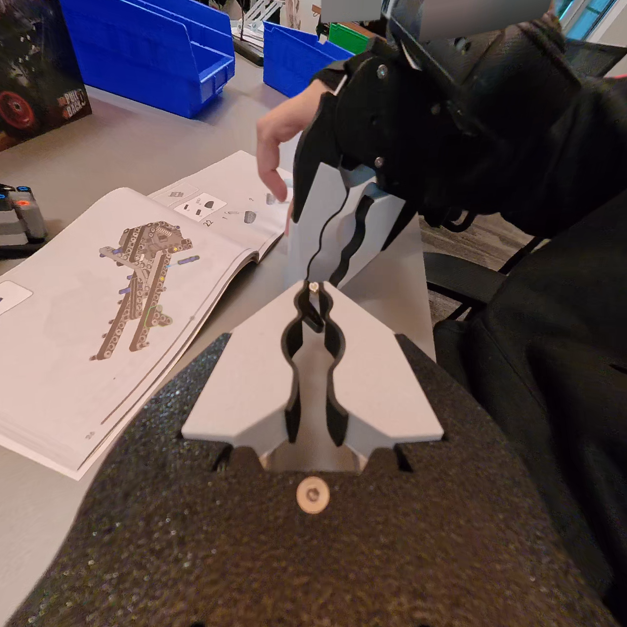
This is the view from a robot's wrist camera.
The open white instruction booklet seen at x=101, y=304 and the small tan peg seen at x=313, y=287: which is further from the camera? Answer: open white instruction booklet
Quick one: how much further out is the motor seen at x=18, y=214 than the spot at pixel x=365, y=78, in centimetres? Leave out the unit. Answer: 3.7
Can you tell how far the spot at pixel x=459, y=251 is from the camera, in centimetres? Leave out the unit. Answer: 196.2
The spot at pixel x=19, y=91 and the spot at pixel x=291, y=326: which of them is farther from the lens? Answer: spot at pixel x=19, y=91
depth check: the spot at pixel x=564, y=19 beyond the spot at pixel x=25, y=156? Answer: yes
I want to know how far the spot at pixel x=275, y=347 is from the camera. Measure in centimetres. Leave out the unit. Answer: 9.1
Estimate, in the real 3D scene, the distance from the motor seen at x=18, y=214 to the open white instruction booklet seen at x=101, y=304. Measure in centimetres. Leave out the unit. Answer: 7.9
